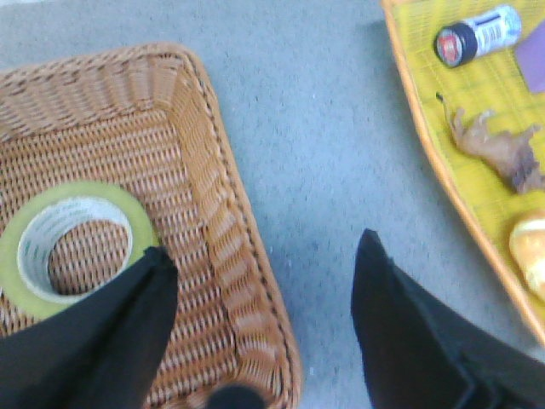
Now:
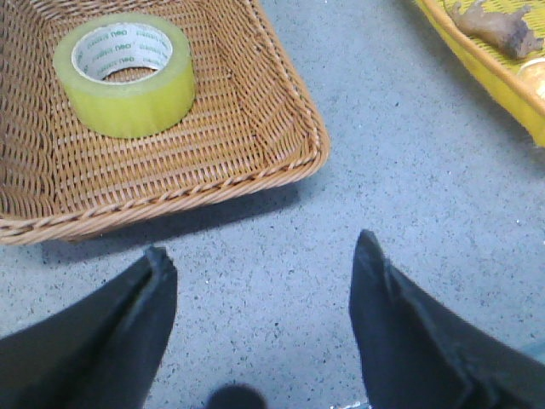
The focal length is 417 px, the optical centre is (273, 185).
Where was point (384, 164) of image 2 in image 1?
hidden
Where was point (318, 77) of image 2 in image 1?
[300, 213]
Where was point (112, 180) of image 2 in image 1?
hidden
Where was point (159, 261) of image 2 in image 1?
on the gripper
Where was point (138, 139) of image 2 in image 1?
hidden
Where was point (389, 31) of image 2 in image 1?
[381, 141]
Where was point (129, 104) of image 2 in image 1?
hidden
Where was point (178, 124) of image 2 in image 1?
hidden
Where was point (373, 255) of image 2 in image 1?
on the gripper
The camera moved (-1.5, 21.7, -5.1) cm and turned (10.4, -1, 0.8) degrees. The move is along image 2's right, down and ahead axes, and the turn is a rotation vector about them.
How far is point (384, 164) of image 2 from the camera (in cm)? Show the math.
Match in image 1: hidden, so can't triangulate
Depth by eye ~ 38.3 cm
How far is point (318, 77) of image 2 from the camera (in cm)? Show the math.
Match in image 1: (300, 213)
Lens distortion: small
Without the rotation = (300, 213) rotated by (-10.4, 1, -0.8) degrees = (309, 290)
Parallax in y = 290 - 77 = 213 px
Pixels from centre = 290 - 185 = 105 px
Depth = (focal length * move down - pixels from centre * move ahead) / parallax = (417 * 21.7 - 105 * (-5.1)) / 213 = (9048.9 - (-535.5)) / 213 = 9584.4 / 213 = 45.0 cm
